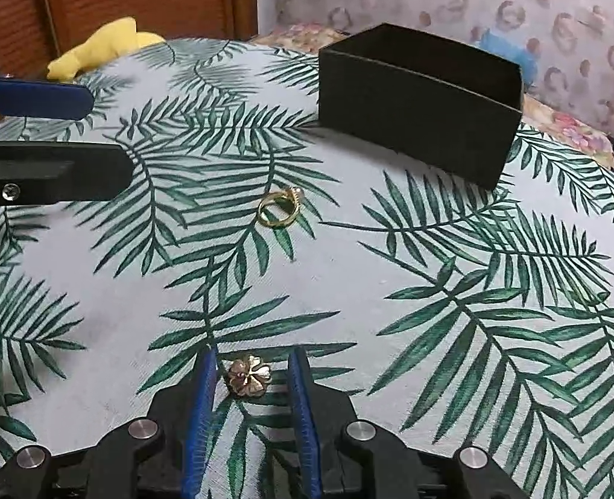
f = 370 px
Q1. what is distance of the point at (54, 393) to the camera
A1. approximately 114 millimeters

Q2. How far is it from the point at (539, 84) over to the point at (178, 66)?
A2. approximately 1987 millimeters

Q3. For the point at (239, 216) and the point at (178, 66), which is farther from the camera?
A3. the point at (178, 66)

Q4. Who's closer to the camera, the point at (76, 265) or the point at (382, 109)?
A4. the point at (76, 265)

Q5. Tell me how far into the scene the point at (338, 26) sits, measured from the camera.
A5. approximately 1949 millimeters

Q6. Please report the distance between the lens and the point at (539, 84).
A6. approximately 1566 millimeters

Q7. distance from the point at (382, 109) to the point at (54, 393)?
A7. approximately 229 millimeters

Q8. The point at (338, 26) is how far from the point at (76, 265)?
A8. approximately 2266 millimeters

